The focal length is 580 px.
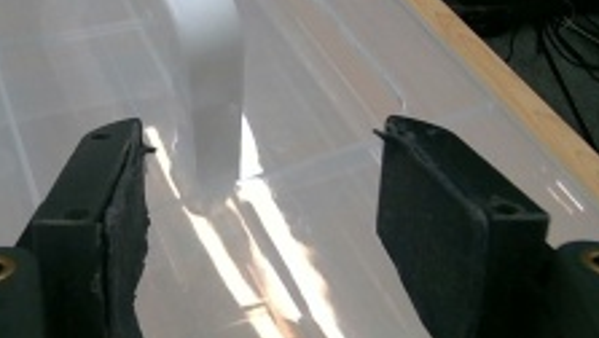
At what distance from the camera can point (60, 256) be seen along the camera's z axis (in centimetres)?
6.9

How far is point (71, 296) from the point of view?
0.071m

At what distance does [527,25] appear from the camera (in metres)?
1.730

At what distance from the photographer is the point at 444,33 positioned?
507 mm

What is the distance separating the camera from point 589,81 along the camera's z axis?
166.0cm

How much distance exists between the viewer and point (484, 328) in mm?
82

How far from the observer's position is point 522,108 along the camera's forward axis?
0.471 metres

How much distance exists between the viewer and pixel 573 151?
1.499 ft

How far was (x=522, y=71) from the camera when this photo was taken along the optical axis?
1609 mm
